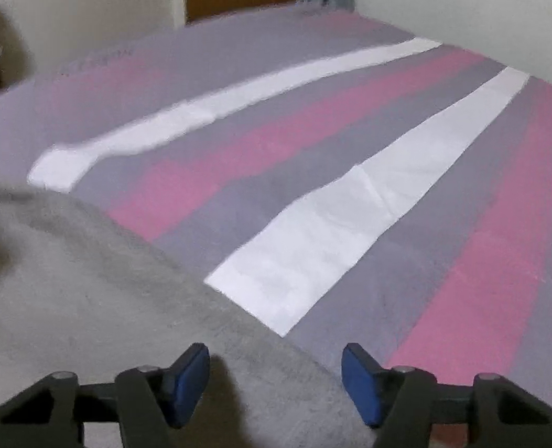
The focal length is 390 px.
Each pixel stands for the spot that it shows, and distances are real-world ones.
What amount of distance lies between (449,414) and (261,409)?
0.241ft

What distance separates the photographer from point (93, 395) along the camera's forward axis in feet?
0.26

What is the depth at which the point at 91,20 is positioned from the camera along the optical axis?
1.80m

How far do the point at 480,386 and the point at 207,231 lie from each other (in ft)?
0.57

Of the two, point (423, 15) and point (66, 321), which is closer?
point (66, 321)

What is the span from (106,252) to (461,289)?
0.654 ft

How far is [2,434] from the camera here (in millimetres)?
51

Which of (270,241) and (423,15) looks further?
(423,15)

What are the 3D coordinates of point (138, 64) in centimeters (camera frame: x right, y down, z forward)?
(-18.4, -22.0, 47.2)

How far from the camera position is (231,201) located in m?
0.25

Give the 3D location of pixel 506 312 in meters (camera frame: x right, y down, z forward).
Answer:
(0.129, 0.047, 0.186)

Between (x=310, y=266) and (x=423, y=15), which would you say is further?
(x=423, y=15)

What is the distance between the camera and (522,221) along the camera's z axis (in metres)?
0.25

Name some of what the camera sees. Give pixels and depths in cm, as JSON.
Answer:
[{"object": "pants", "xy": [51, 283], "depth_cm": 18.1}, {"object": "bed sheet", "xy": [469, 220], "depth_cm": 24.8}]

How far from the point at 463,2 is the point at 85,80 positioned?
58.06 inches

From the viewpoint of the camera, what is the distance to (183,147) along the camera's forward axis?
0.30 m

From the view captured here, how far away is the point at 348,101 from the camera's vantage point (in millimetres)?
396

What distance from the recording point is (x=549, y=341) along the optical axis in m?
0.17
